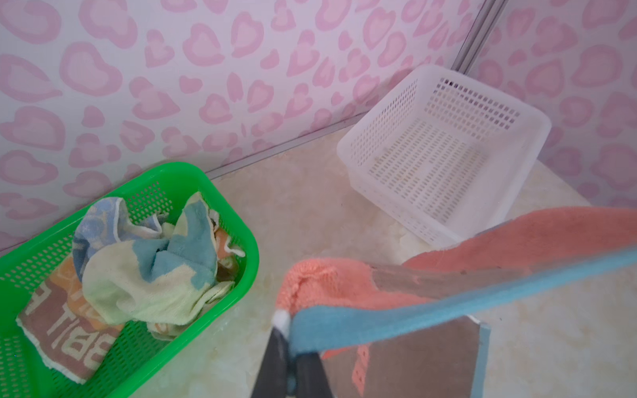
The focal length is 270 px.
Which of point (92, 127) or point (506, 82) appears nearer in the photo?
point (92, 127)

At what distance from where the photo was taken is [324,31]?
47.2 cm

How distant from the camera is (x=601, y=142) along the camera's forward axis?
586mm

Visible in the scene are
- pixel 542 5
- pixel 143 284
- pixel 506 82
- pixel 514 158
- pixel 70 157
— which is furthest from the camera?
pixel 506 82

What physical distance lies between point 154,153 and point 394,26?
1.738ft

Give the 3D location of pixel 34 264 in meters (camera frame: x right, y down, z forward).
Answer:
(-0.426, 0.092, 0.357)

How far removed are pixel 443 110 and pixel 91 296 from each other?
0.729 metres

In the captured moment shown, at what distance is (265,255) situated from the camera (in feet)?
1.544

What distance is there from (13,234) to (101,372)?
1.042 feet

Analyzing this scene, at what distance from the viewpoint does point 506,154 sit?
0.574m

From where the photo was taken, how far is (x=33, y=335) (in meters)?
0.350

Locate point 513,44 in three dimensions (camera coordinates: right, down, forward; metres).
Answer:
(0.434, -0.326, 0.640)

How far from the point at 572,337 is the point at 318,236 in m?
0.405

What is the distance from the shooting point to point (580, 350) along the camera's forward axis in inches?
17.46

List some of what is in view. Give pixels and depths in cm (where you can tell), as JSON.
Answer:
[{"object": "crumpled pale towel", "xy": [149, 281], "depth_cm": 34.2}, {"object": "striped towel", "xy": [394, 318]}, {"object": "green basket", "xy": [184, 182], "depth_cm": 45.5}, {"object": "white basket", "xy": [536, 116], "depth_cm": 53.9}]

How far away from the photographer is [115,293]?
333 mm

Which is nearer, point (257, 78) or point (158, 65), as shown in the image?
point (158, 65)

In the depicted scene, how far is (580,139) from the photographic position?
2.006 feet
